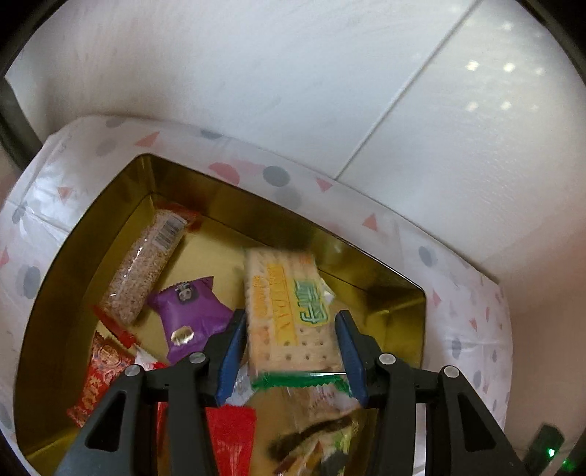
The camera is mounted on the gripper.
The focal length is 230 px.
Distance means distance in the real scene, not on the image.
1. Determine the distance from the spot at (334,88) to the spot at (201,256).
~207 millimetres
2. Determine the distance from the spot at (444,210) to the spot at (366,416).
~291 millimetres
3. Determine the distance from the spot at (390,108) to the spot at (107,253).
~298 millimetres
4. What depth does the camera see the spot at (366,416) at?
~164 millimetres
5. Tell me the distance from the viewpoint to the spot at (168,339).
~127 millimetres
6. How far off is the spot at (201,256) from whoever took this picture?
~189 millimetres
